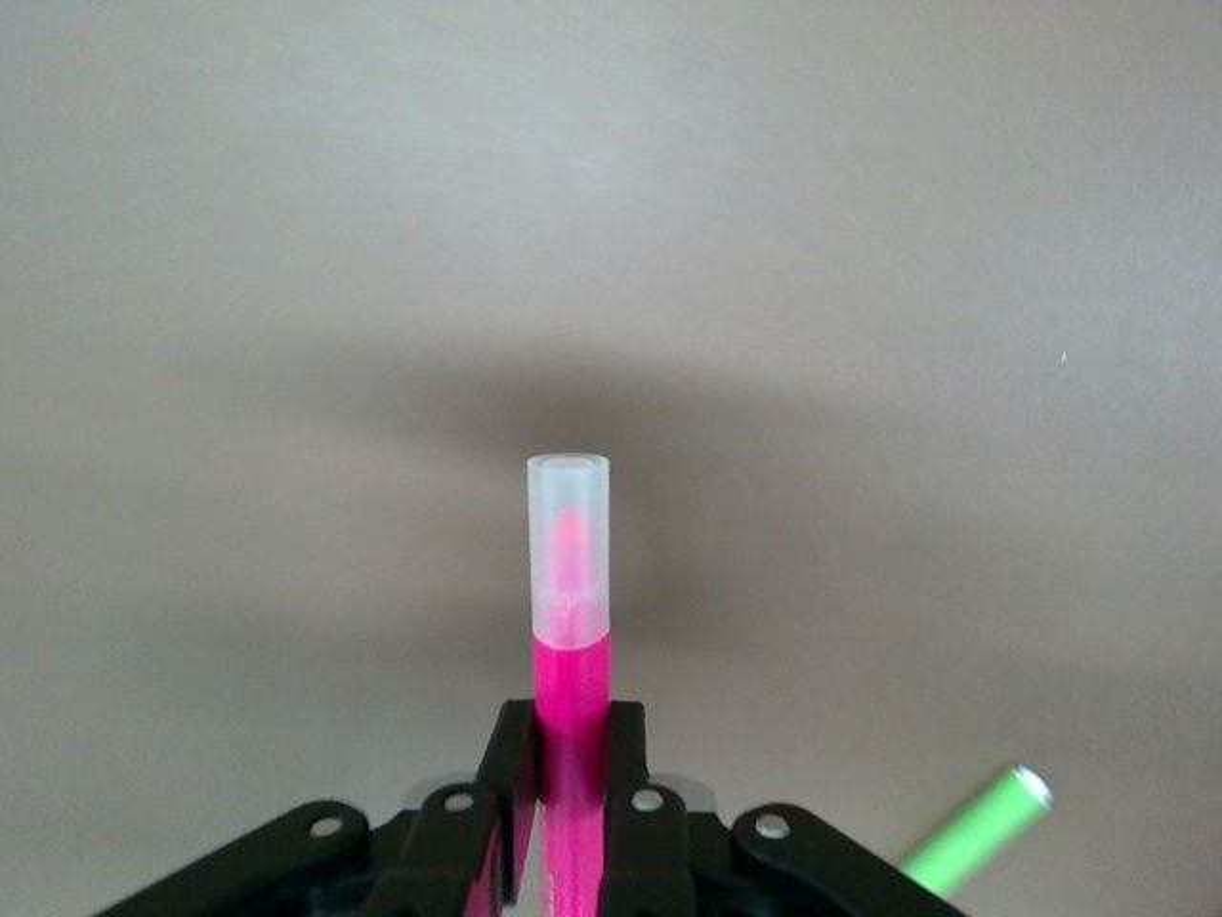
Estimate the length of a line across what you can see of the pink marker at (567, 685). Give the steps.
Physical size ≈ 1.5 cm
Endpoints: (536, 686), (608, 685)
Size in the image = √((608 - 536)² + (686 - 685)²) = 72 px
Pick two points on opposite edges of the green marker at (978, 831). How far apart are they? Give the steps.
Physical size ≈ 2.4 cm
Endpoints: (960, 811), (997, 853)
Size in the image = √((997 - 960)² + (853 - 811)²) = 56 px
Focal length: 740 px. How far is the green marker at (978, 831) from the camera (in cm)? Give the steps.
Distance = focal length · physical size / size in the image = 740 · 2.4 / 56 = 31.7 cm
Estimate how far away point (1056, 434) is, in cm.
27.5
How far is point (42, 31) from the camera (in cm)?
21.7
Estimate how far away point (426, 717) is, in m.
0.291
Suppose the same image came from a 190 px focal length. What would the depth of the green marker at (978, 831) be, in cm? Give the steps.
Distance = focal length · physical size / size in the image = 190 · 2.4 / 56 = 8.1 cm
